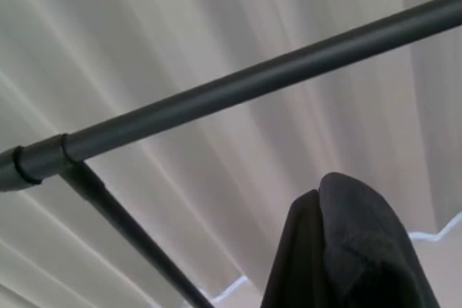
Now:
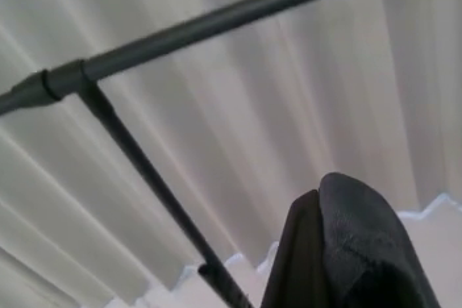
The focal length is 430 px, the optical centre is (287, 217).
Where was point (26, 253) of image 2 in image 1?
[20, 283]
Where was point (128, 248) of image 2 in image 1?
[127, 275]
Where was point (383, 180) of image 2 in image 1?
[398, 201]
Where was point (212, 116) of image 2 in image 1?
[215, 141]
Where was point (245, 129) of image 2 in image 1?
[250, 153]
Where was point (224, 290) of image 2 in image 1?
out of view
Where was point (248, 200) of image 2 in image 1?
[254, 224]
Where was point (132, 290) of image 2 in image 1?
out of view
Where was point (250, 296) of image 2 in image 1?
out of view
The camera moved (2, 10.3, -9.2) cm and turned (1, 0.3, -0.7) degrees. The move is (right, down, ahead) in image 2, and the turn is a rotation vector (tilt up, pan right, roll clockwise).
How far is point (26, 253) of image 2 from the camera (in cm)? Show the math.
Same point in image 1: (20, 283)
Lens distortion: small
Without the rotation = (20, 283) rotated by (-1, -0.3, 0.7) degrees = (15, 288)
Shift in y = 288 - 253 = 35 px
Pixels from centre = 288 - 217 = 71 px
Depth = (focal length * move down - pixels from centre * move ahead) / shift = (430 * 10.3 - 71 * (-9.2)) / 35 = (4429 - (-653.2)) / 35 = 5082.2 / 35 = 145.2 cm
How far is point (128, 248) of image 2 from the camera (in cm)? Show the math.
Same point in image 1: (127, 275)
Lens distortion: small
Without the rotation = (127, 275) rotated by (-1, -0.3, 0.7) degrees = (123, 281)
Shift in y = 281 - 248 = 33 px
Pixels from centre = 281 - 217 = 64 px
Depth = (focal length * move down - pixels from centre * move ahead) / shift = (430 * 10.3 - 64 * (-9.2)) / 33 = (4429 - (-588.8)) / 33 = 5017.8 / 33 = 152.1 cm
